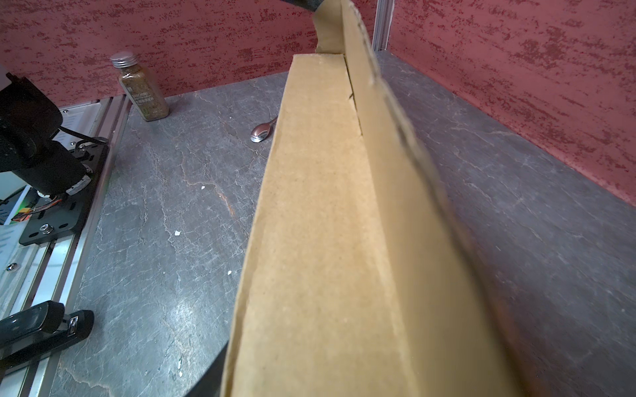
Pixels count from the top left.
Q1. Estimate depth: the surface at (87, 250). I need it in cm. Round it. Spell it out.
A1. Thirty centimetres.

Q2. Is it the surface at (322, 107) or the surface at (236, 47) that's closer to the camera?
A2. The surface at (322, 107).

Q3. Can you tell if the surface at (194, 311) is more than 10 centimetres away from the camera? True or false?
A3. True.

Q4. Okay, the surface at (508, 310) versus the surface at (414, 62): which one's closer to the camera?
A4. The surface at (508, 310).

